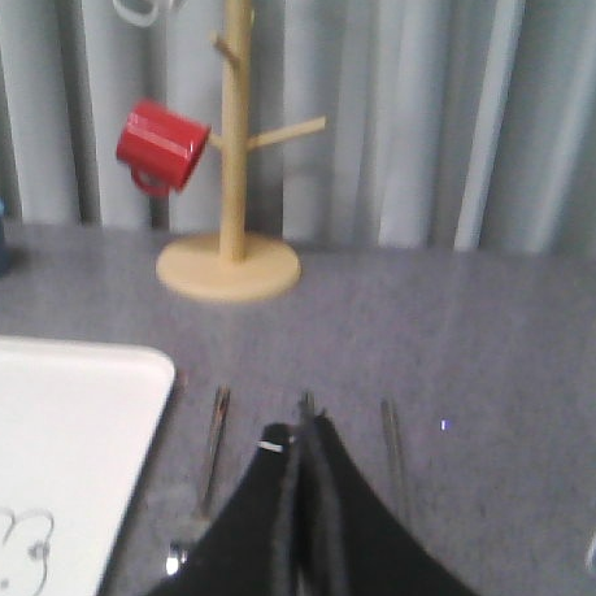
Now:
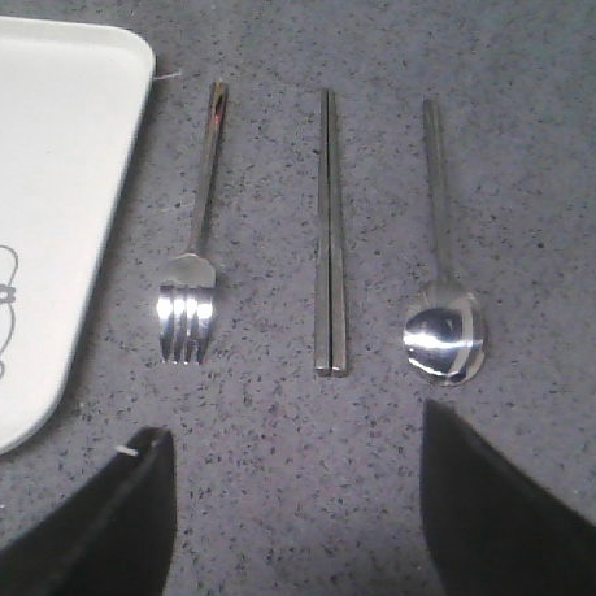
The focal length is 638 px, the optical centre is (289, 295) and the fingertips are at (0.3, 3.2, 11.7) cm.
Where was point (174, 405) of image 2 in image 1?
out of view
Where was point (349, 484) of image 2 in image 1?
out of view
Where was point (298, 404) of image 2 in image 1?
out of view
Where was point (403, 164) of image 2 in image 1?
[367, 447]
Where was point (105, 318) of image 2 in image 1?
[123, 570]
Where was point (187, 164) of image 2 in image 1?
[196, 447]
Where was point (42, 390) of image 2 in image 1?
out of view
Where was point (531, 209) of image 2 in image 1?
[472, 481]
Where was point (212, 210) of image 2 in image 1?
[214, 483]
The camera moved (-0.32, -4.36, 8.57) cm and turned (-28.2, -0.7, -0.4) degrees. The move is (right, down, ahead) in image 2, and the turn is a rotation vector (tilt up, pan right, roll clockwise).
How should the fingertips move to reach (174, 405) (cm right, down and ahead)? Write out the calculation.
Match in image 1: out of view, so can't triangulate
Estimated depth ~ 26.4 cm
Right of the camera = (x - centre x) * depth / focal length = (174 - 289) * 26.4 / 638 = -4.8 cm
Down from the camera = (y - centre y) * depth / focal length = (405 - 295) * 26.4 / 638 = 4.6 cm
From the fingertips = (right, down, depth) - fingertips = (-4.8, 4.6, 26.4) - (0.3, 3.2, 11.7) = (-5.1, 1.4, 14.7) cm
Between the fingers? no
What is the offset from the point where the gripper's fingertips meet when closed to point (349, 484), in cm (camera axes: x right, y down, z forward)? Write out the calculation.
Match in image 1: out of view, so can't triangulate
Estimated depth ~ 24.9 cm
Right of the camera = (x - centre x) * depth / focal length = (349 - 289) * 24.9 / 638 = 2.3 cm
Down from the camera = (y - centre y) * depth / focal length = (484 - 295) * 24.9 / 638 = 7.4 cm
From the fingertips = (right, down, depth) - fingertips = (2.3, 7.4, 24.9) - (0.3, 3.2, 11.7) = (2.0, 4.2, 13.2) cm
Between the fingers? no
